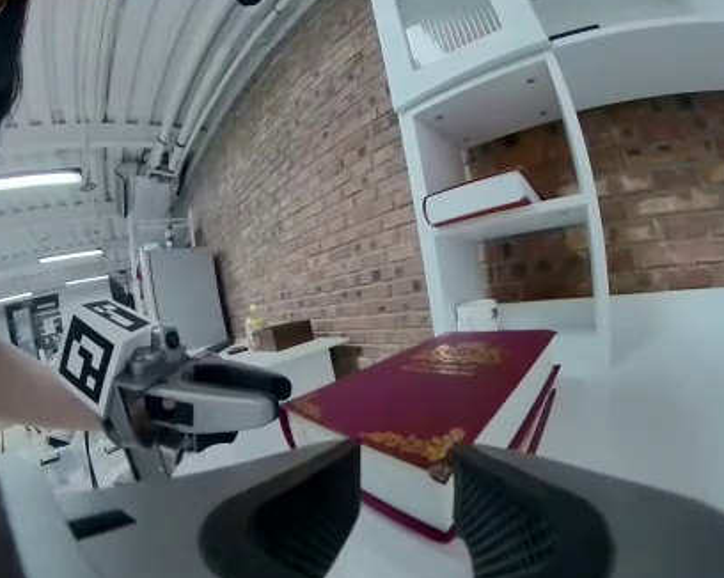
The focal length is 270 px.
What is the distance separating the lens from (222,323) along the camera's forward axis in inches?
81.81

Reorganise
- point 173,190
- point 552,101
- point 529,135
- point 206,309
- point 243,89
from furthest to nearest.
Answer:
point 173,190 → point 206,309 → point 243,89 → point 529,135 → point 552,101

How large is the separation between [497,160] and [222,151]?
209.3cm

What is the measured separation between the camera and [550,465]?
0.059m

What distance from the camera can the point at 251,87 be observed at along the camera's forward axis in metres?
1.579

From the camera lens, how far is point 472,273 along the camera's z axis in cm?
57.5

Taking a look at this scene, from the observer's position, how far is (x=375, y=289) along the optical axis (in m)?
1.000

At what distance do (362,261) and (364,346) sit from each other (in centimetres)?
34.4

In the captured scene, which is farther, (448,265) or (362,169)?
(362,169)

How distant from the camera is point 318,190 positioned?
1.163 m

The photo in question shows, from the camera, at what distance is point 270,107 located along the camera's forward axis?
140.3 centimetres

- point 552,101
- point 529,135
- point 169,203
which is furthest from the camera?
point 169,203

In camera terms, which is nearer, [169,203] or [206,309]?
[206,309]

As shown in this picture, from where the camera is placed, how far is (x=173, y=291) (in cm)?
183.5

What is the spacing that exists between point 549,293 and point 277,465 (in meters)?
0.702

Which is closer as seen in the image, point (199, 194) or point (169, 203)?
point (199, 194)

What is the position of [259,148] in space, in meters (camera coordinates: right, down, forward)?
(-0.617, -0.832, 1.511)

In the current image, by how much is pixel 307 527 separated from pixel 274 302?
62.54 inches

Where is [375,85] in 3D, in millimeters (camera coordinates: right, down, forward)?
(24, -753, 886)

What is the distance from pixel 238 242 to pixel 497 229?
178.3 centimetres

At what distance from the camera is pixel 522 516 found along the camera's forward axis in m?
0.047

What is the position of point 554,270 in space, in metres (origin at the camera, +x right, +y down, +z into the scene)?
(0.468, -0.056, 0.557)

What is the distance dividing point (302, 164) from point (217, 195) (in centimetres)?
124.7
